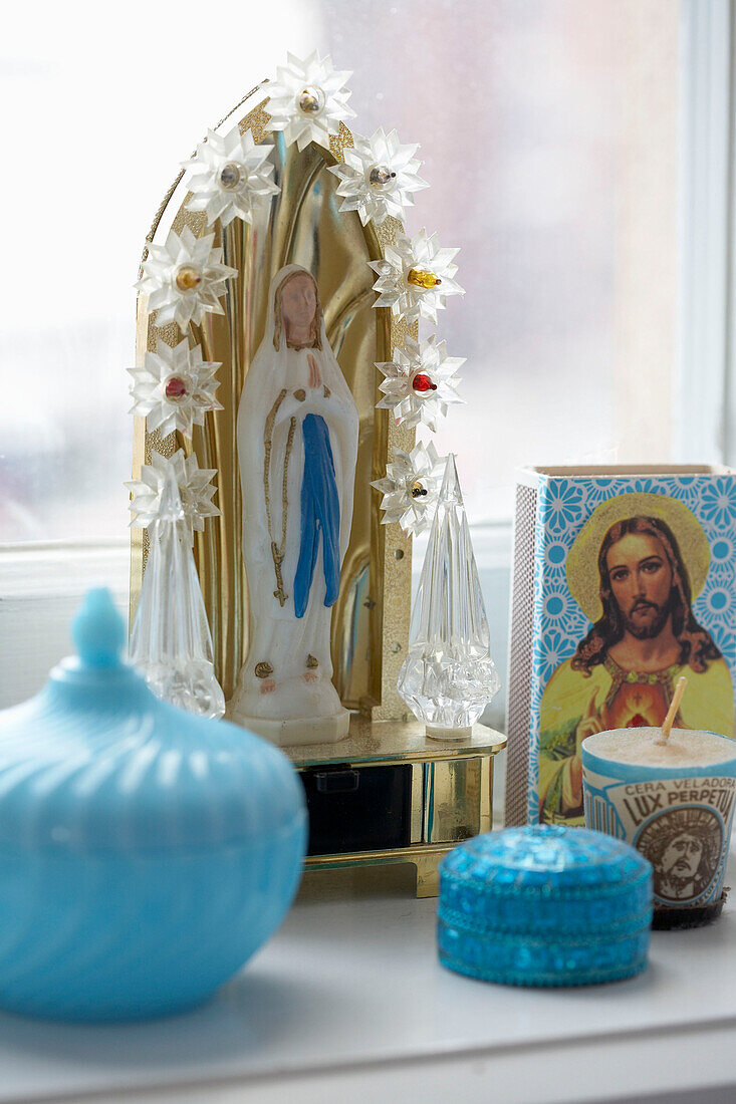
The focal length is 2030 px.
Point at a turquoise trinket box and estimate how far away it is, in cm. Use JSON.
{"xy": [544, 906], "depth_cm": 58.0}
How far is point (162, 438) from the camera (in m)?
0.651
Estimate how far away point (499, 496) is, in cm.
79.0
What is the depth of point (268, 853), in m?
0.554
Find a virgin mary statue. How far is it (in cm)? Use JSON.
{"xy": [294, 517], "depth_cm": 66.1}
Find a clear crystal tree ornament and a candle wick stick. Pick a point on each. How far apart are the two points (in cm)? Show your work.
Clear crystal tree ornament: pixel (448, 627), depth ≈ 67.1 cm
Candle wick stick: pixel (673, 710), depth ≈ 64.1 cm
Gap in the image plane ≈ 7.5 cm
Depth gap = 67.1 - 64.1 = 3.0 cm
Total distance = sqrt(gap in the image plane^2 + depth gap^2) = sqrt(7.5^2 + 3.0^2) = 8.1 cm
